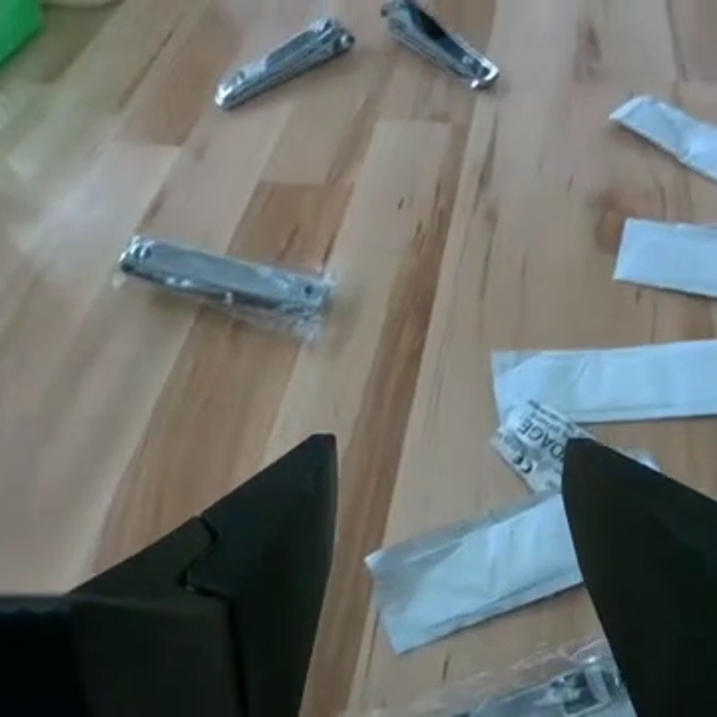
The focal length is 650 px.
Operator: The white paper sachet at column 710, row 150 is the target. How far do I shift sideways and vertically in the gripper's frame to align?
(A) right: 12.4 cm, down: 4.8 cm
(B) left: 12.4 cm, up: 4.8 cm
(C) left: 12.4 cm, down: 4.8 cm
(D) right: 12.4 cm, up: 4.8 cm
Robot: D
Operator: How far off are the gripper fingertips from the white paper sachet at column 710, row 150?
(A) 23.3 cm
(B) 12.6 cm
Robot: A
